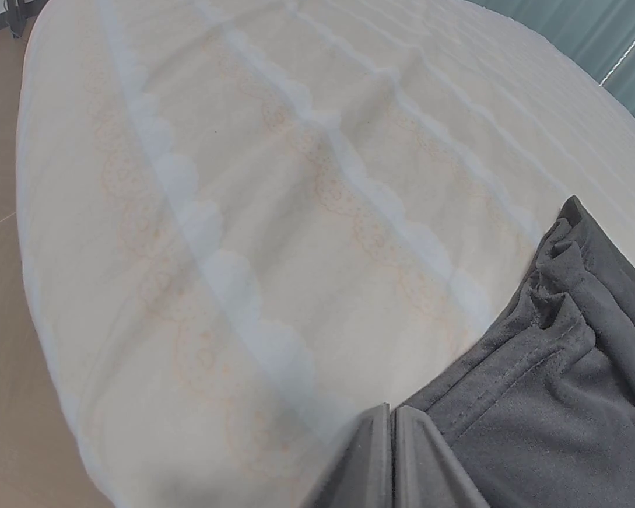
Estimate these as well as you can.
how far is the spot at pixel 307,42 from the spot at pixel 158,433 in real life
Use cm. ~24.5 cm
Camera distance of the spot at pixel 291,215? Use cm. ~12.0 cm
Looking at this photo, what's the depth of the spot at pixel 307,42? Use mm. ~204 mm
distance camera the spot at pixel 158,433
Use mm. ~73 mm
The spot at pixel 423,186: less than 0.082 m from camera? no
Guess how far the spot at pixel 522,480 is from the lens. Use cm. ~7.5 cm
